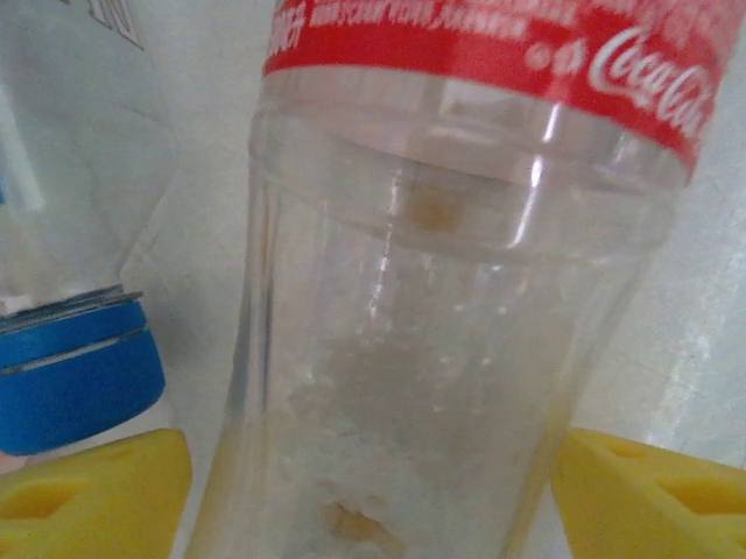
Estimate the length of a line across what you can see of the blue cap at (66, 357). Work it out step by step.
Real span ≈ 2.4 cm
Opposite edges: (51, 304), (90, 436)
Span in the image = √((90 − 51)² + (436 − 304)²) = 138 px
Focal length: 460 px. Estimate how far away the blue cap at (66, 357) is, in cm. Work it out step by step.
Depth = focal length × real span ÷ span in the image = 460 × 2.4 ÷ 138 = 8.0 cm
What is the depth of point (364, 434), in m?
0.114
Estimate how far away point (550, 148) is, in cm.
10.5
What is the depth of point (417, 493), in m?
0.115
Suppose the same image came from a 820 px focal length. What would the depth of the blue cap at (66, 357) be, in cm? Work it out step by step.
Depth = focal length × real span ÷ span in the image = 820 × 2.4 ÷ 138 = 14.3 cm
